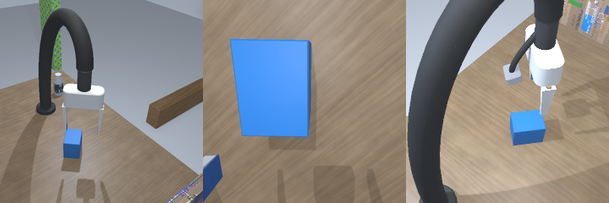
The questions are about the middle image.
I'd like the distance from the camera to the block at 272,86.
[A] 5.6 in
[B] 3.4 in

[A] 5.6 in

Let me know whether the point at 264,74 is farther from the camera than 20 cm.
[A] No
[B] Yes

[A] No

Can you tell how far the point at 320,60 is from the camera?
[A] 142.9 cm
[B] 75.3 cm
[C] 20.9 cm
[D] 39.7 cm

[C] 20.9 cm

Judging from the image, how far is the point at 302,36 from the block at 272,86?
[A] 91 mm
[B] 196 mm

[A] 91 mm

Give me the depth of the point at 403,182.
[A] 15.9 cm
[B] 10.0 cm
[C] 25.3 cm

[C] 25.3 cm

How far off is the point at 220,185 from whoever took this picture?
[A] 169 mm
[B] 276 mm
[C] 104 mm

[B] 276 mm

